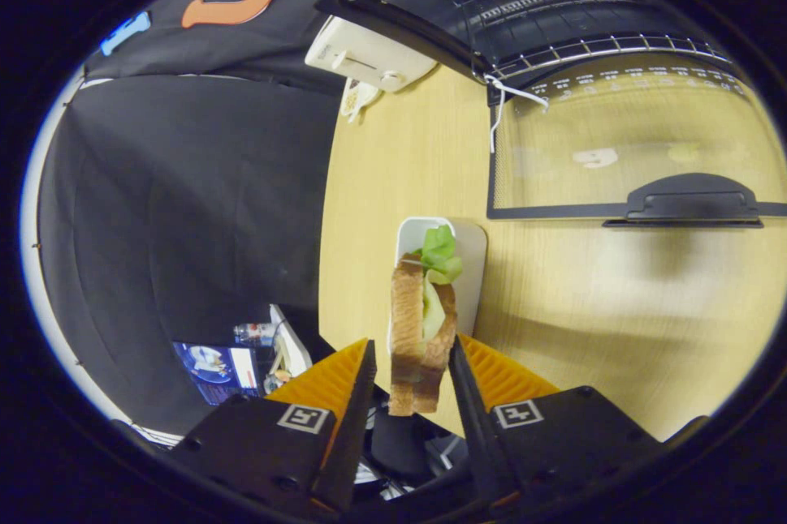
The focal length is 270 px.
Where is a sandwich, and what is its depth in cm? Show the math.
Position in the image: (423, 306)
Opposite edges: (391, 318), (457, 323)
Size in the image = sqrt((457 - 391)^2 + (323 - 318)^2) = 66 px
Actual size: about 3.2 cm
Depth = focal length * actual size / size in the image = 270 * 3.2 / 66 = 13.1 cm
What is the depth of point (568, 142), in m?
0.164
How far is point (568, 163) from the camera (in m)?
0.165
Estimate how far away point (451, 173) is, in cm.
25.4
